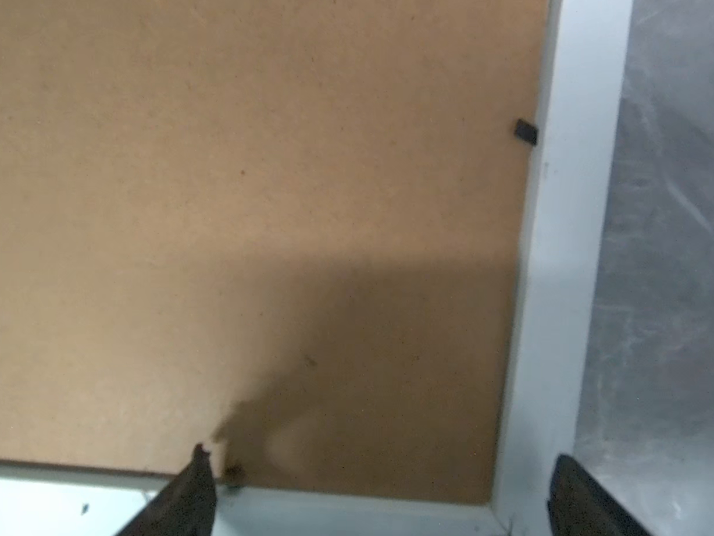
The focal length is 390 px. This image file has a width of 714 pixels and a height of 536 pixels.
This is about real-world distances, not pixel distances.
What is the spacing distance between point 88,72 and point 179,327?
0.065m

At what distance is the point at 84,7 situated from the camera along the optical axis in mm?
100

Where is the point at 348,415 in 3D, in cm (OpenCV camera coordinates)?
(-0.2, 3.7, 10.6)

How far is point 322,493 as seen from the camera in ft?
0.352

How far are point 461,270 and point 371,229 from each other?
2.6 cm

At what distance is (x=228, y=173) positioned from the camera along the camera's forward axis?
0.337 feet

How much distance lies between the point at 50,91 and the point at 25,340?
60 millimetres

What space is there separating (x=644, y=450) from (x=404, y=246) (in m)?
0.102

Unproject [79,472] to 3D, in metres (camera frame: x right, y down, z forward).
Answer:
(-0.071, 0.049, 0.107)

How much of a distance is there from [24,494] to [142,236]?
0.065m

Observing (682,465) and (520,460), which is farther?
(682,465)

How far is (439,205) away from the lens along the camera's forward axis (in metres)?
0.101

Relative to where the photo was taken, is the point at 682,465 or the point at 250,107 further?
the point at 682,465

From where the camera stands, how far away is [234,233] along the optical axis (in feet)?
0.340

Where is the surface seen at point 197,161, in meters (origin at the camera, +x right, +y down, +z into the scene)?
(-0.041, -0.026, 0.103)

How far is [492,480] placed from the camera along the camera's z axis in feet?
0.345

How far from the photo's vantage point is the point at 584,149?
0.302 ft

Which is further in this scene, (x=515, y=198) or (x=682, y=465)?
(x=682, y=465)

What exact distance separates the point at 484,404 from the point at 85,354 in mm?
105

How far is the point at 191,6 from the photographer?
0.100 m

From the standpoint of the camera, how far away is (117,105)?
0.102 metres
